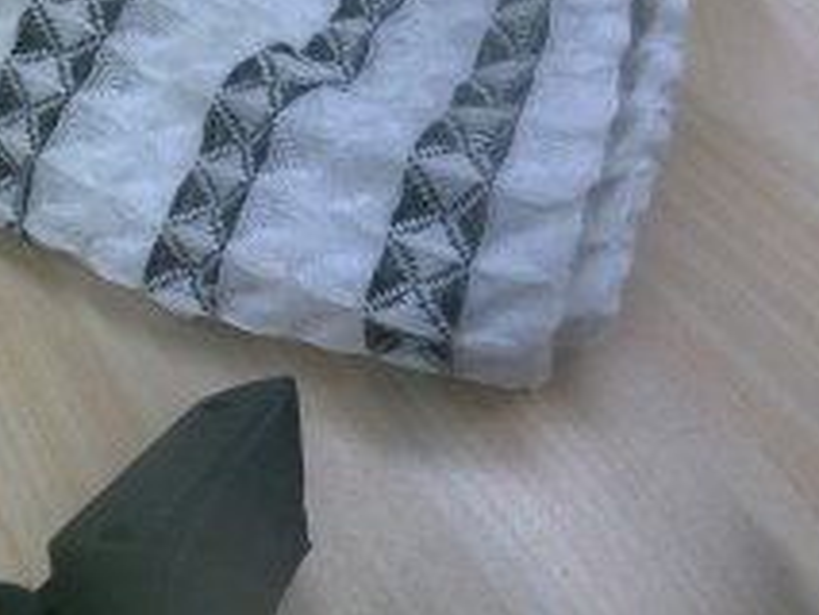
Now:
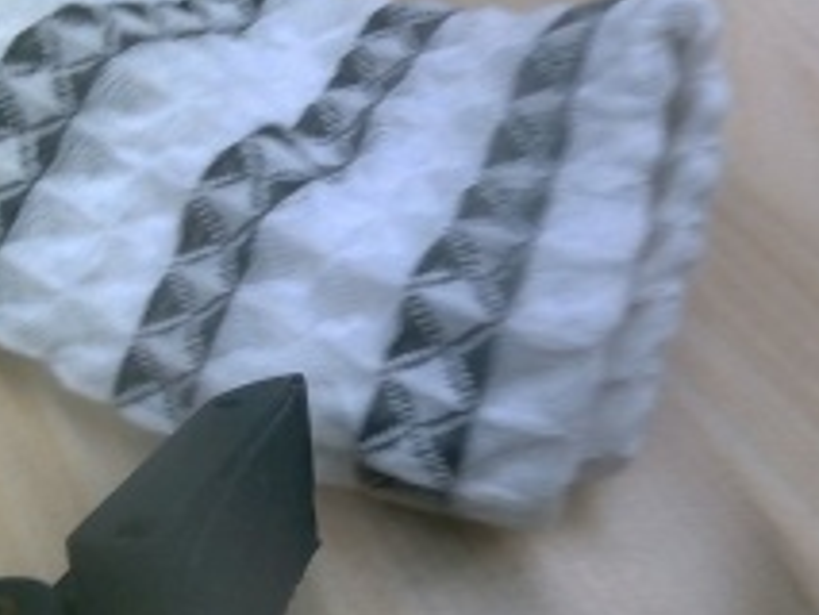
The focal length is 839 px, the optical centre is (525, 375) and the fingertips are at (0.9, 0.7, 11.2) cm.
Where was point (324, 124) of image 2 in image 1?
[330, 49]
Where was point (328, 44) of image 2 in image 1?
out of view
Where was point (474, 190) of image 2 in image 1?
[466, 85]
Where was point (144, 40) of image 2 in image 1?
out of view
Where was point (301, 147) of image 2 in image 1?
[311, 65]
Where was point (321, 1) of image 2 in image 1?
out of view
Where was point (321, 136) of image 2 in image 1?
[327, 60]
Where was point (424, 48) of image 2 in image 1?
out of view
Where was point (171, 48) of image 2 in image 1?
out of view
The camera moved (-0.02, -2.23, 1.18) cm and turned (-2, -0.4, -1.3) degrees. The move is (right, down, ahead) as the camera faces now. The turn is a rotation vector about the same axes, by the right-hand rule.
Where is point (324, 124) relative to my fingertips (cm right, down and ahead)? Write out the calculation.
In image 1: (330, 49)
Lens distortion: small
With the camera's turn undone = (330, 49) rotated by (2, 0.4, 1.3) degrees = (341, 11)
Disparity in y = 11 - 124 = -113 px
Pixels from centre = 11 - 375 = -364 px
Depth = (focal length * move down - pixels from centre * move ahead) / disparity = (839 * (-2.23) - (-364) * 1.18) / (-113) = (-1870.97 - (-429.52)) / (-113) = -1441.45 / (-113) = 12.8 cm
Right of the camera = (x - centre x) * depth / focal length = (324 - 525) * 12.8 / 839 = -3.1 cm
Down from the camera = (y - centre y) * depth / focal length = (124 - 375) * 12.8 / 839 = -3.8 cm
Offset = (right, down, depth) - fingertips = (-3.1, -3.8, 12.8) - (0.9, 0.7, 11.2) = (-4.0, -4.5, 1.6) cm
Would closing now pinch that exact spot? no
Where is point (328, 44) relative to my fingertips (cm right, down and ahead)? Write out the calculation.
In image 1: out of view, so can't triangulate
Estimated depth: about 13.3 cm
Right of the camera = (x - centre x) * depth / focal length = (328 - 525) * 13.3 / 839 = -3.1 cm
Down from the camera = (y - centre y) * depth / focal length = (44 - 375) * 13.3 / 839 = -5.2 cm
Offset = (right, down, depth) - fingertips = (-3.1, -5.2, 13.3) - (0.9, 0.7, 11.2) = (-4.0, -5.9, 2.1) cm
Would closing now pinch that exact spot? no
